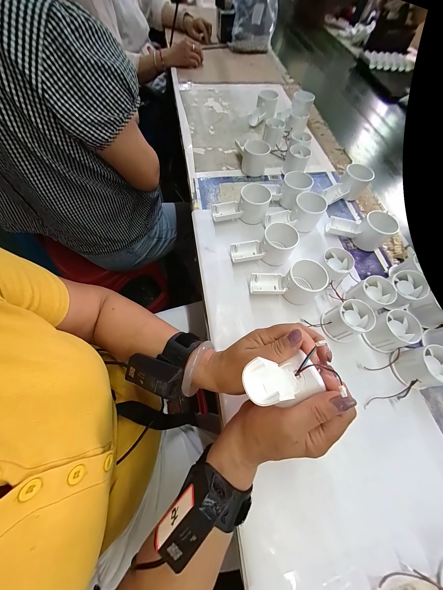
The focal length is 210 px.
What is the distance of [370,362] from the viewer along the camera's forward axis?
318 millimetres

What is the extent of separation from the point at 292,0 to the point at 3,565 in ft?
8.480

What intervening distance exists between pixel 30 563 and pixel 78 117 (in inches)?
18.62

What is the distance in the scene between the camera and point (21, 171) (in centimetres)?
35.3

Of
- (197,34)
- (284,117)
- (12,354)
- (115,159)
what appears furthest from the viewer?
(197,34)

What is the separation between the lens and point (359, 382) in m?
0.306

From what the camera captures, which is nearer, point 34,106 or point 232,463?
point 232,463

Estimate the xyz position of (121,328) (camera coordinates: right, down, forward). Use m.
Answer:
(-0.134, 0.045, 0.276)

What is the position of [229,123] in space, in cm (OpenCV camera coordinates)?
(2.3, -51.1, 61.5)

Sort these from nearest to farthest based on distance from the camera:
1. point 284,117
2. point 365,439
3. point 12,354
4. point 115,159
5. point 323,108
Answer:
point 12,354
point 365,439
point 115,159
point 284,117
point 323,108

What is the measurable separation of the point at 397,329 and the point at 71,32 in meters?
0.584

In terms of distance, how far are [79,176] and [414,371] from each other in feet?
2.094

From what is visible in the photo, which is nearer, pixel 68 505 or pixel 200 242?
pixel 68 505

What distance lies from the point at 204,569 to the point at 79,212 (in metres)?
0.577

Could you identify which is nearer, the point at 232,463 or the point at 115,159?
the point at 232,463

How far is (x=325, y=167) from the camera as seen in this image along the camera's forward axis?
54.9 cm

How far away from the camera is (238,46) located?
84.2cm

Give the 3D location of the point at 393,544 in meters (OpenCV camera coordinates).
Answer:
(0.188, 0.274, 0.227)

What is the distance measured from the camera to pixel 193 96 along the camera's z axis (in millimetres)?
642

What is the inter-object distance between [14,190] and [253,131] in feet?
1.989

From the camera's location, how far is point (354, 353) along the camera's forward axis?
32.4cm

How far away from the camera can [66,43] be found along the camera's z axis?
254mm

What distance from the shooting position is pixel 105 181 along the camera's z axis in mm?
441
